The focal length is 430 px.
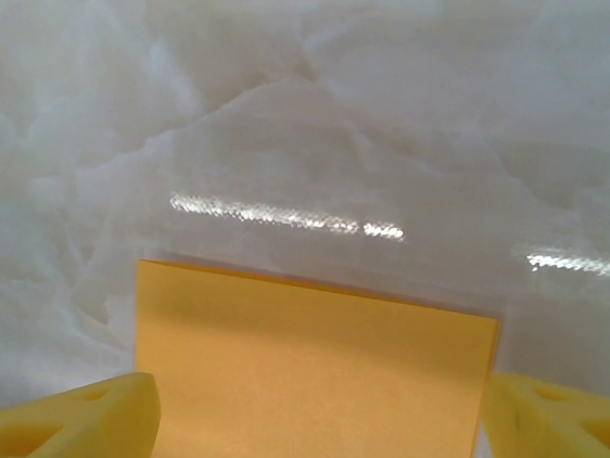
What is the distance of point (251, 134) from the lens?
11.7 cm

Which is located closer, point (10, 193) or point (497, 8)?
point (497, 8)

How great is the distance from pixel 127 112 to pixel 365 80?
7.1 cm

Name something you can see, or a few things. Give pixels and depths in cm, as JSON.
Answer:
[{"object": "paper", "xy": [309, 380], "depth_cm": 11.5}]

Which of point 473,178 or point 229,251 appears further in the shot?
point 229,251

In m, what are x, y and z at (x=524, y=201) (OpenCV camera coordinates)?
(0.052, -0.007, 0.099)

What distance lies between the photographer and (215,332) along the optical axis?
12.1cm

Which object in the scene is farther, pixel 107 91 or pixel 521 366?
pixel 107 91

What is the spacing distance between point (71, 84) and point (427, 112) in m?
0.107

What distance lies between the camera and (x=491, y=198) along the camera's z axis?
0.101m

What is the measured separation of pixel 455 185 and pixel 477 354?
0.041 m

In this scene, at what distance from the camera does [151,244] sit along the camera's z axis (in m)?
0.129

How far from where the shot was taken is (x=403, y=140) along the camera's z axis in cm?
10.6

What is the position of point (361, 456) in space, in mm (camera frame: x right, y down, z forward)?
(15, 61, 113)

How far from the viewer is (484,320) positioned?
100 millimetres

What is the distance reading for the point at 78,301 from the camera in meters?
0.139

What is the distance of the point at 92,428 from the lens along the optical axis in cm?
7.0

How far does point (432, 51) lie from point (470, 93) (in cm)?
1.4
